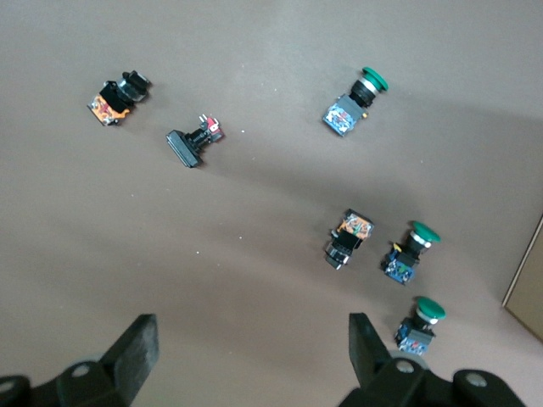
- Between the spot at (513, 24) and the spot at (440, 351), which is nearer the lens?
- the spot at (513, 24)
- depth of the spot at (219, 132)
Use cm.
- 41.2cm
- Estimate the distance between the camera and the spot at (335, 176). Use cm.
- 42.7cm
